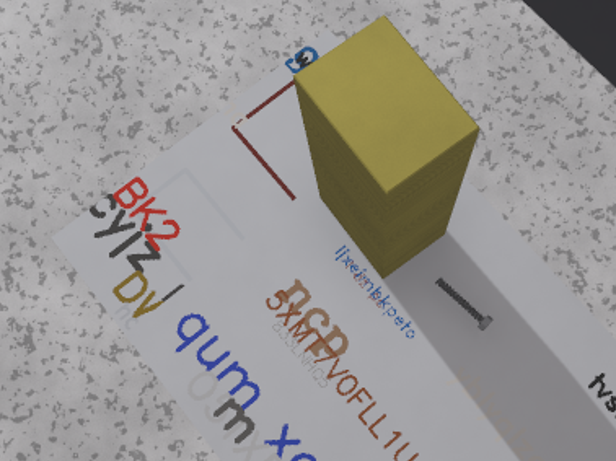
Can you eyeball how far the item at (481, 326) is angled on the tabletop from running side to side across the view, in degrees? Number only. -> 45
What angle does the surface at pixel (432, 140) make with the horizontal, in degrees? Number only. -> 0
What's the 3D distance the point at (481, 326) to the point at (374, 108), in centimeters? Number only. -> 19
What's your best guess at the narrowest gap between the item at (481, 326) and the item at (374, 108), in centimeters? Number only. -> 2
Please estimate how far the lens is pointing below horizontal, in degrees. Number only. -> 73
